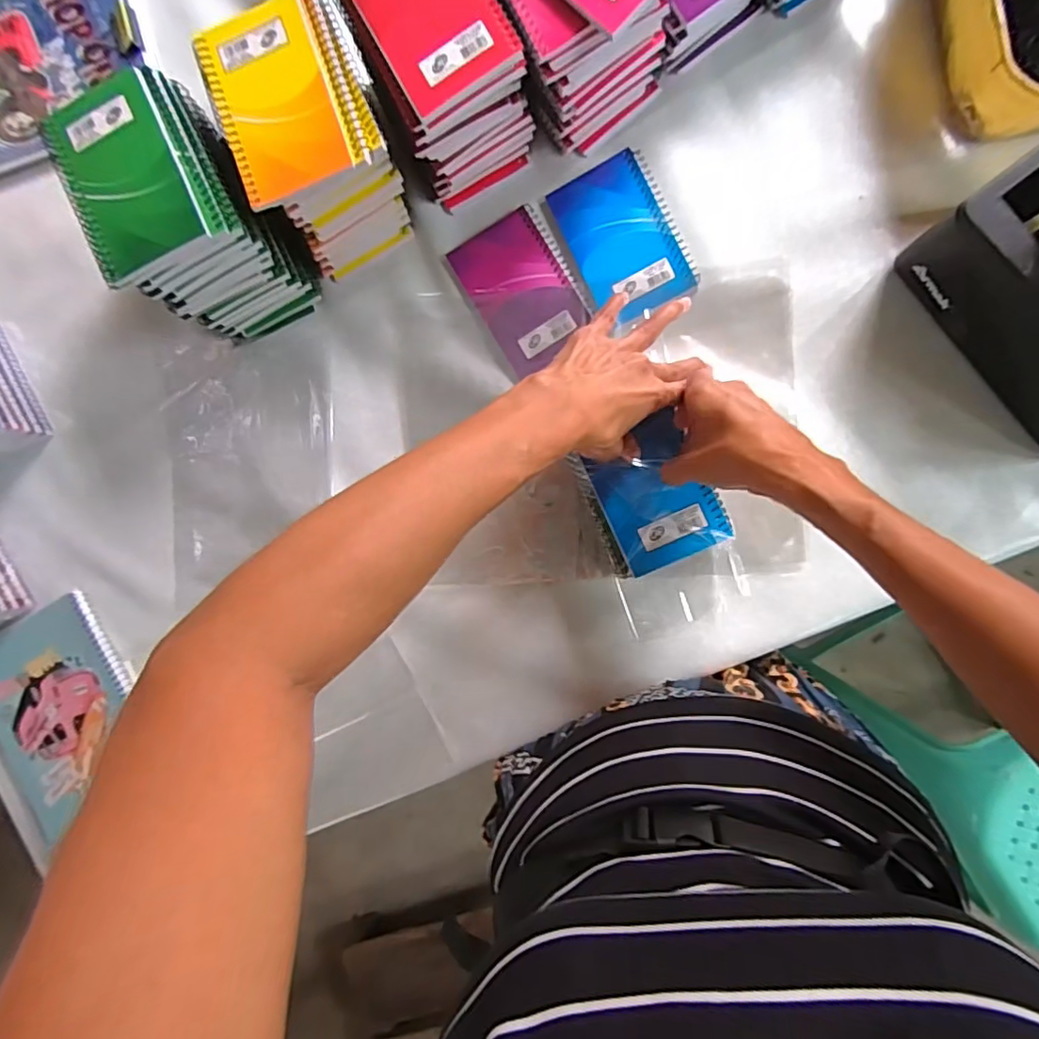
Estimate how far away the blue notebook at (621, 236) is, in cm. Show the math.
Endpoints: (585, 171), (653, 311)
Actual size ≈ 13.2 cm
Apparent size = sqrt((653 - 585)^2 + (311 - 171)^2) = 156 px
Focal length ≈ 560 px
Depth = focal length * actual size / apparent size = 560 * 13.2 / 156 = 47.4 cm
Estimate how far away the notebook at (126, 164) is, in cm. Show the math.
Endpoints: (93, 87), (166, 255)
Actual size ≈ 13.0 cm
Apparent size = sqrt((166 - 93)^2 + (255 - 87)^2) = 183 px
Depth = focal length * actual size / apparent size = 560 * 13.0 / 183 = 39.8 cm
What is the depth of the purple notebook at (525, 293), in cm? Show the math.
Endpoints: (479, 232), (556, 354)
Actual size ≈ 12.6 cm
Apparent size = sqrt((556 - 479)^2 + (354 - 232)^2) = 144 px
Depth = focal length * actual size / apparent size = 560 * 12.6 / 144 = 49.0 cm
